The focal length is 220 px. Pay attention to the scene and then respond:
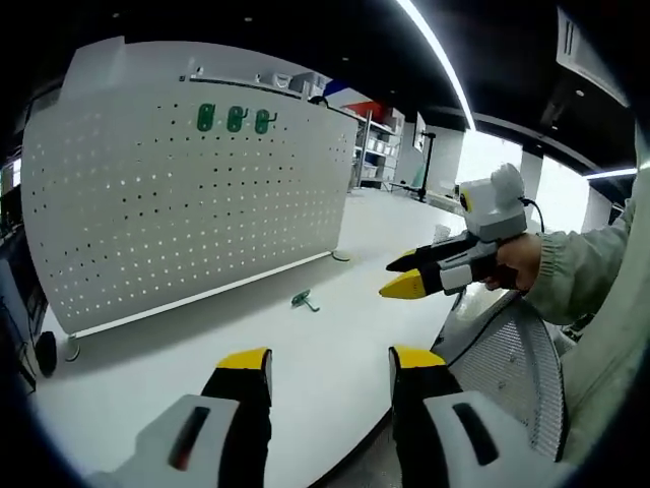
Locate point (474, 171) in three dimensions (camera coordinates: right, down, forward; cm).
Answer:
(377.9, -198.3, 435.9)

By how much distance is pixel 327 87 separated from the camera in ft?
10.384

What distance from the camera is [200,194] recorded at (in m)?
0.285

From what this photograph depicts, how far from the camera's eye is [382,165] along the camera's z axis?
4176 mm

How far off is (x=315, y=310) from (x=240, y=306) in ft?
0.449

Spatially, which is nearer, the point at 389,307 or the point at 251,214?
the point at 251,214

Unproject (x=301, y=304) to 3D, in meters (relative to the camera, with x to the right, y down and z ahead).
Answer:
(-0.051, 0.104, 0.389)

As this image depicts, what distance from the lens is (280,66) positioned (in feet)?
7.586

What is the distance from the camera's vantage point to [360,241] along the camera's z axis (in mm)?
724

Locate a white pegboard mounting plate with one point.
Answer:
[183, 203]

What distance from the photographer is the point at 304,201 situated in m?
0.459

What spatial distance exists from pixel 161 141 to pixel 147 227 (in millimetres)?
126

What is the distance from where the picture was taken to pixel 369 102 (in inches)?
155.43

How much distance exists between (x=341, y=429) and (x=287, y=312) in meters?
0.222

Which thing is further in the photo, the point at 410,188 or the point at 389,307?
the point at 410,188

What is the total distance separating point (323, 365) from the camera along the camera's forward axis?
27.2cm

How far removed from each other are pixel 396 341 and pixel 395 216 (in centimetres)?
93.0

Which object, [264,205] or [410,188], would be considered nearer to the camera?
[264,205]
